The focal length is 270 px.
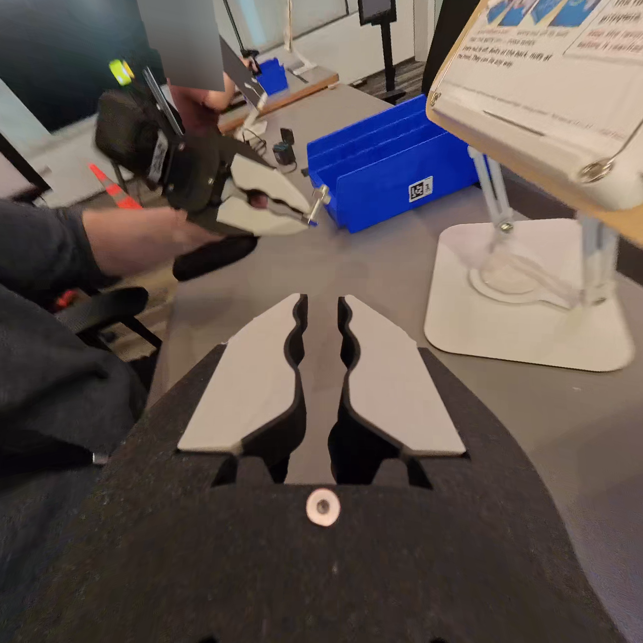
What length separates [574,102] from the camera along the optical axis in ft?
0.53

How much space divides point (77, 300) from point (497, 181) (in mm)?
2743

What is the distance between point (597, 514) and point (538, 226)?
322 mm

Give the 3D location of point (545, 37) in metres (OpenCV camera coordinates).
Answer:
(0.159, -0.202, 0.191)

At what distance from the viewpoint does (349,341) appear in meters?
0.10

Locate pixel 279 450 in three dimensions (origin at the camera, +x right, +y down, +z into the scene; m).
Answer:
(-0.011, 0.034, 0.071)

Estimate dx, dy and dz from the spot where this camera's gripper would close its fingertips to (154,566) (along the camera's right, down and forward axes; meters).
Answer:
(-0.027, 0.049, -0.101)

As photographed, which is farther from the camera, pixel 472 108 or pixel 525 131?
pixel 472 108

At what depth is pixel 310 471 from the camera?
0.816 feet

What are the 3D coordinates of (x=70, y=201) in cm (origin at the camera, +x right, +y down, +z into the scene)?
(-405.2, -193.5, 436.1)

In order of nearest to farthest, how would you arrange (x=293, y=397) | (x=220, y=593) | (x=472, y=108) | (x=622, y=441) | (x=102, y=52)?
(x=220, y=593) → (x=293, y=397) → (x=622, y=441) → (x=472, y=108) → (x=102, y=52)

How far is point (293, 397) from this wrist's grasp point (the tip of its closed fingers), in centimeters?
7.6

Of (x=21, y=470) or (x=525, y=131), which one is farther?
(x=21, y=470)

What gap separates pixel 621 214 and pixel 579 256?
223mm

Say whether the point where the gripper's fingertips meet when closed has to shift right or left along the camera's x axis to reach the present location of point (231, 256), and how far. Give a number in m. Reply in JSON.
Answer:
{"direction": "left", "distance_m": 0.175}

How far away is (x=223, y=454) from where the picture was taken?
6.1 cm

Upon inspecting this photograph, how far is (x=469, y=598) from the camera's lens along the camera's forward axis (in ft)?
0.13

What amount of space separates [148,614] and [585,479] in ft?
0.89

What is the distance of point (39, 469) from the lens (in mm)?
216

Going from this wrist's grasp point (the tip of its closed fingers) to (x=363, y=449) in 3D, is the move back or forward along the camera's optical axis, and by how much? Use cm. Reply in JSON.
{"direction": "back", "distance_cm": 7.1}

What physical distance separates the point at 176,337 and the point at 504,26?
1.691 ft

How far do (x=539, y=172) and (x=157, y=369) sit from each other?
0.47 meters

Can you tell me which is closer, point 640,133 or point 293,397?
point 293,397

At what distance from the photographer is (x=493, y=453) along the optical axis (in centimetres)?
6.2

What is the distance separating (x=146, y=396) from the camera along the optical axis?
15.95 inches

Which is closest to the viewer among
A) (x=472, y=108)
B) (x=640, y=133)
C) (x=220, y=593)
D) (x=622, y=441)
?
(x=220, y=593)

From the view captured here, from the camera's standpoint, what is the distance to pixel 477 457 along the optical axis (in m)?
0.06
